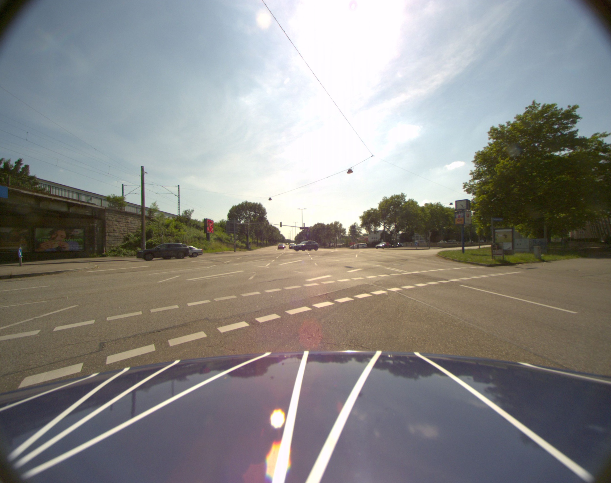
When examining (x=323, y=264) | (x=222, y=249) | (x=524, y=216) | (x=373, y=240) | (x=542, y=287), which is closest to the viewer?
(x=542, y=287)

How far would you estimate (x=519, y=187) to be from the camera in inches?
1017

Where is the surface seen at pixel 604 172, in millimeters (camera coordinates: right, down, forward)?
(32116, -7684, 23128)

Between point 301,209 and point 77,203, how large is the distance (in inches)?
1556

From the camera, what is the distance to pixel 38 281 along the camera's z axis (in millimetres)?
9903

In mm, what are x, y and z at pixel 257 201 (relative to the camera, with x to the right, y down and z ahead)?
(-13208, -11300, 58023)

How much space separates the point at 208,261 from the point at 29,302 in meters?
11.3

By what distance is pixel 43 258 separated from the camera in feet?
76.3

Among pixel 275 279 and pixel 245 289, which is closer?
pixel 245 289

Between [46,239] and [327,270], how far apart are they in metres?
31.7

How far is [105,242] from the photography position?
27.1 meters

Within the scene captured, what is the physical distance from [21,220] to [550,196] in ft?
181

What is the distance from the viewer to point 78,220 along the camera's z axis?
25020 mm

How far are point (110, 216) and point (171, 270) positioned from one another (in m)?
23.3

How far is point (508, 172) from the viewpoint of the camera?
76.5 feet

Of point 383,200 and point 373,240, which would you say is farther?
point 383,200

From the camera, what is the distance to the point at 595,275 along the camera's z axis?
374 inches

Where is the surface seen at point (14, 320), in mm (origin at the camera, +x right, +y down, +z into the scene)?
(-6507, 1696, 4772)

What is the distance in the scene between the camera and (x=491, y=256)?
17217 millimetres

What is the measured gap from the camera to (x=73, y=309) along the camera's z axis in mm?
5435

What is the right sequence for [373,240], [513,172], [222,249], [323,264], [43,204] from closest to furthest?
[323,264], [43,204], [513,172], [222,249], [373,240]

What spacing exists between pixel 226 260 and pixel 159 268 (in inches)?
209

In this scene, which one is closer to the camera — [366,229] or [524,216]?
[524,216]
